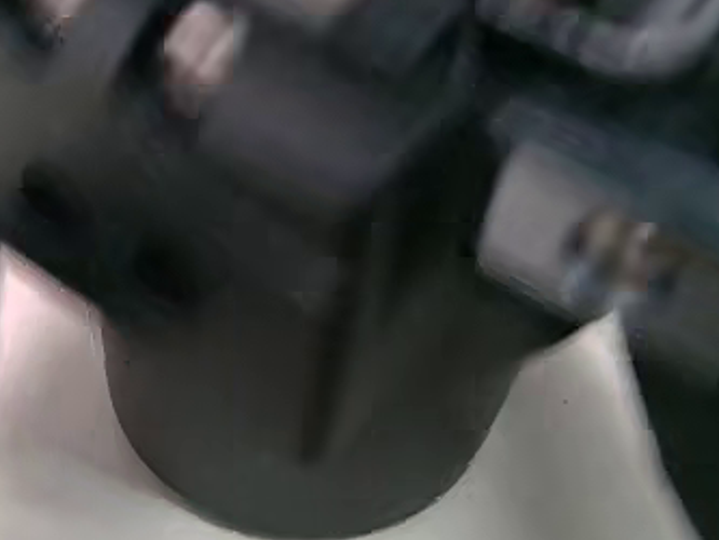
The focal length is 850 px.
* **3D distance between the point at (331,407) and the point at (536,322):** 2 cm
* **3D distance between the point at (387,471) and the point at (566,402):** 3 cm
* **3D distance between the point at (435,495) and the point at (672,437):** 3 cm
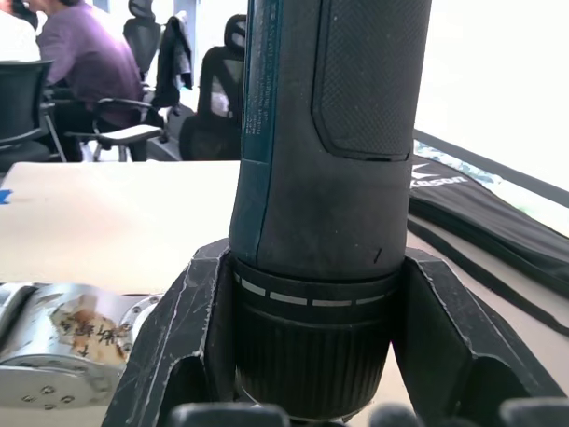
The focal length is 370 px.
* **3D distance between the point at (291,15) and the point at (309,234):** 4 cm
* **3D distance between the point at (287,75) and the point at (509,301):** 43 cm
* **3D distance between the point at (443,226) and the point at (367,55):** 52 cm
